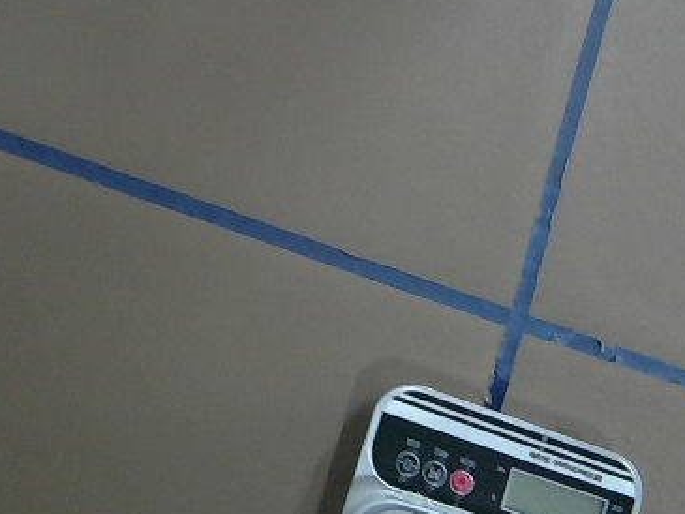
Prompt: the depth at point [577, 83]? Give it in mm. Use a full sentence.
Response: Relative to the camera, point [577, 83] sits at a depth of 489 mm.

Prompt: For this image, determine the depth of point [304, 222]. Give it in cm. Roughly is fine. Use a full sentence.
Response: From where the picture was taken, point [304, 222] is about 46 cm away.

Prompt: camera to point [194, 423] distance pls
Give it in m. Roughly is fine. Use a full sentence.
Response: The distance from the camera to point [194, 423] is 0.44 m.

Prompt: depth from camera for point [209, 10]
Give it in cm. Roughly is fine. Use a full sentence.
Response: In this image, the depth of point [209, 10] is roughly 46 cm.

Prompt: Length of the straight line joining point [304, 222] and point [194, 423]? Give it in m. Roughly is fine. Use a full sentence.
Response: Taking depth into account, point [304, 222] and point [194, 423] are 0.12 m apart.

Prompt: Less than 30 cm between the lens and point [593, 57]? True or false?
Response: false

